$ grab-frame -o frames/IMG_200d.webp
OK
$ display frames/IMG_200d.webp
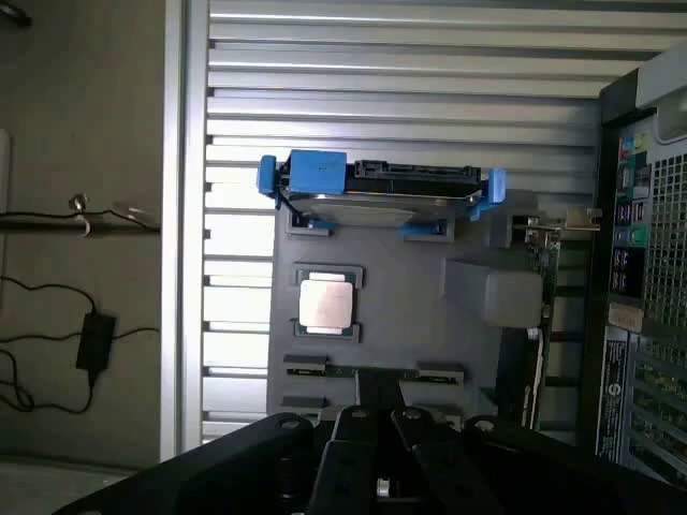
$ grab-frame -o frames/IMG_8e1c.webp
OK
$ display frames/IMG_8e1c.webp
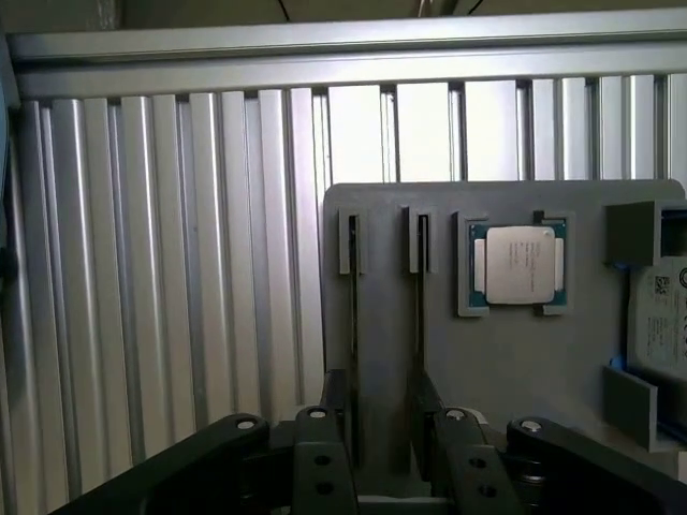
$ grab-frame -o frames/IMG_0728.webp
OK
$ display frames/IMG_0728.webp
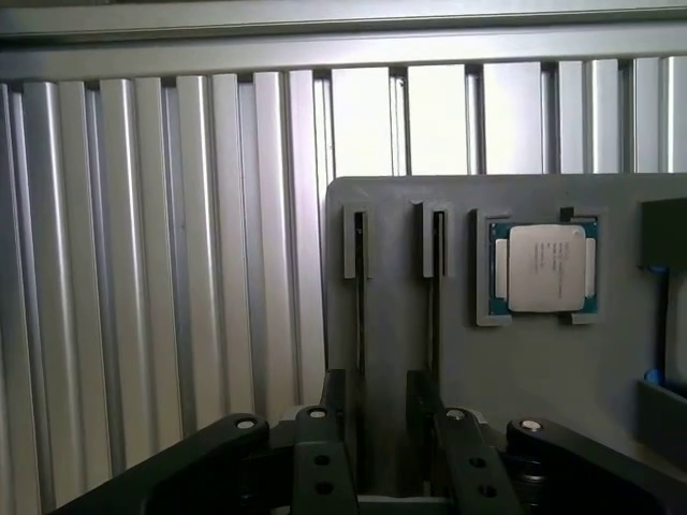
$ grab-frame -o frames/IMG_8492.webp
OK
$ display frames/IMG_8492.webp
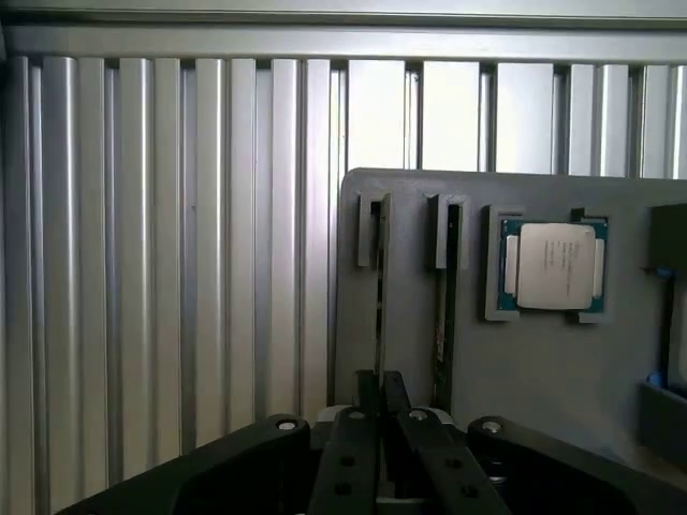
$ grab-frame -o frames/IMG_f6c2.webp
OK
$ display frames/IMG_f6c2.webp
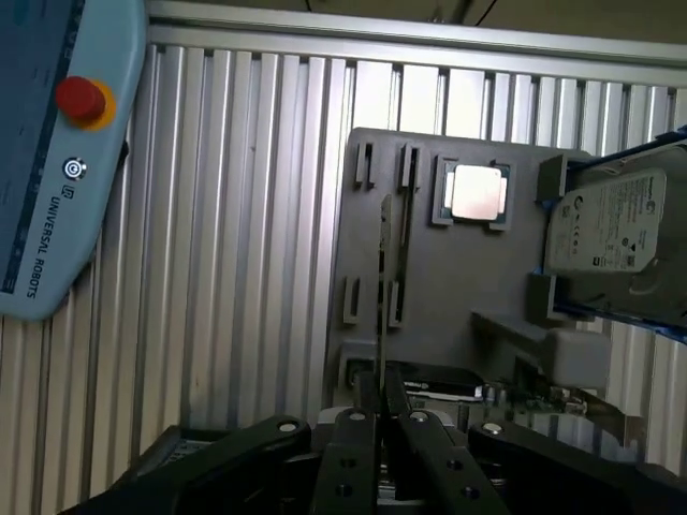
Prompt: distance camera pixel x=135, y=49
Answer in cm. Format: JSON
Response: {"answer_cm": 30.8}

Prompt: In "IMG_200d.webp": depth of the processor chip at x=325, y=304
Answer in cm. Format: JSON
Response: {"answer_cm": 34.0}

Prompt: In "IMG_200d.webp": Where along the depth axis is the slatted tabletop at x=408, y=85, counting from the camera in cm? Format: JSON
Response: {"answer_cm": 35.7}

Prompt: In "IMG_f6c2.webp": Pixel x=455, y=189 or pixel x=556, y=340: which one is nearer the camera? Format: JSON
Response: {"answer": "pixel x=556, y=340"}

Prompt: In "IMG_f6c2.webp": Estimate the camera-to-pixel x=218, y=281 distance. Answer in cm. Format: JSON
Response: {"answer_cm": 35.4}

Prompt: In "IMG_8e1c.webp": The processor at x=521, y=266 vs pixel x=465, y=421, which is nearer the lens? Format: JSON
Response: {"answer": "pixel x=465, y=421"}

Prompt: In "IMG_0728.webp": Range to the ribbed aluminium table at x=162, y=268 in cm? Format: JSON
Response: {"answer_cm": 22.6}

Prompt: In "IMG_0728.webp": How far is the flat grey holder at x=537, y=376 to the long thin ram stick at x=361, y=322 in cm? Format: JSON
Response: {"answer_cm": 9.6}

